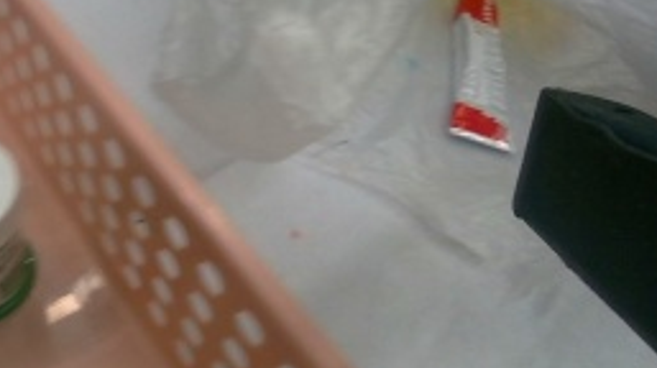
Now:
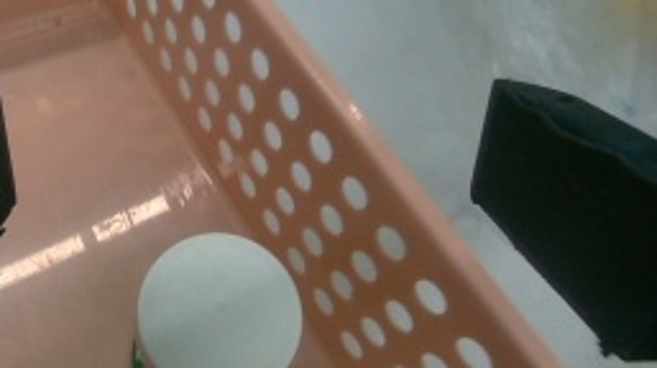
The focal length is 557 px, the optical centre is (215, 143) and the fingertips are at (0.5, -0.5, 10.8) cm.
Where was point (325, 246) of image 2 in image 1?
[94, 185]
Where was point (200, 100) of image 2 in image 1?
[2, 81]
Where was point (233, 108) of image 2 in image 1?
[25, 88]
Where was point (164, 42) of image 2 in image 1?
out of view
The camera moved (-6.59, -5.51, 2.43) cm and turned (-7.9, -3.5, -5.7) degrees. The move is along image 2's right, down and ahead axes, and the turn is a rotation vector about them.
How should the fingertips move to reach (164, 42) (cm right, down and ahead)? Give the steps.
Match in image 1: out of view, so can't triangulate
Depth by eye ≈ 20.8 cm
Right of the camera = (x - centre x) · depth / focal length = (164 - 215) · 20.8 / 557 = -1.9 cm
Down from the camera = (y - centre y) · depth / focal length = (42 - 143) · 20.8 / 557 = -3.8 cm
Offset = (right, down, depth) - fingertips = (-1.9, -3.8, 20.8) - (0.5, -0.5, 10.8) = (-2.4, -3.3, 10.0) cm
Would the fingertips close on that exact spot? no
